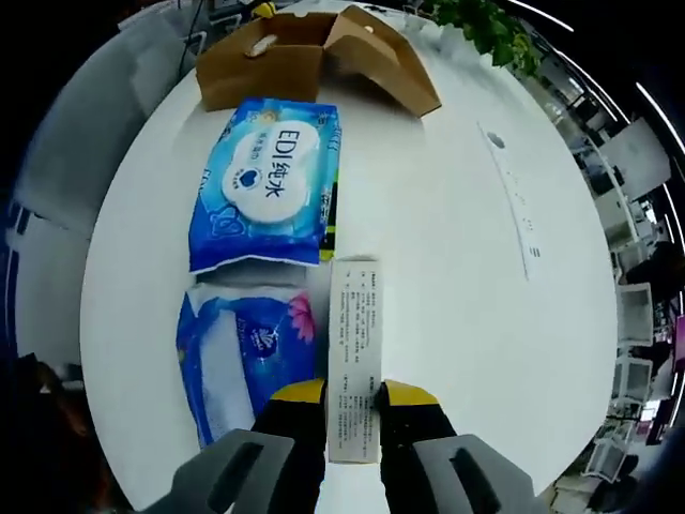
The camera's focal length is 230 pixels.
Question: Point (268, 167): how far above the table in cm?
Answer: It's 3.5 centimetres up.

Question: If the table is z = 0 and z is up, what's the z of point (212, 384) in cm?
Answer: It's 6.2 centimetres up.

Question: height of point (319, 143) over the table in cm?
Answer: Its height is 3.6 centimetres.

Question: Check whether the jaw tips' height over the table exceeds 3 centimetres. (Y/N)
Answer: Y

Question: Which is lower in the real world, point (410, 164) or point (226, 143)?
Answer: Point (410, 164) is lower.

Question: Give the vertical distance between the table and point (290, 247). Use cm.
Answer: Its height is 3.9 centimetres.

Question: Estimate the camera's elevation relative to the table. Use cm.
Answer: It's 17.7 centimetres up.

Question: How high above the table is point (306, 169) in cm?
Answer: It's 3.5 centimetres up.

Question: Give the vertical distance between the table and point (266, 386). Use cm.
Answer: Its height is 6.1 centimetres.

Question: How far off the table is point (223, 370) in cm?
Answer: It's 6.1 centimetres up.

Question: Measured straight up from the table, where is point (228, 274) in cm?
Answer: Its height is 0.0 centimetres.

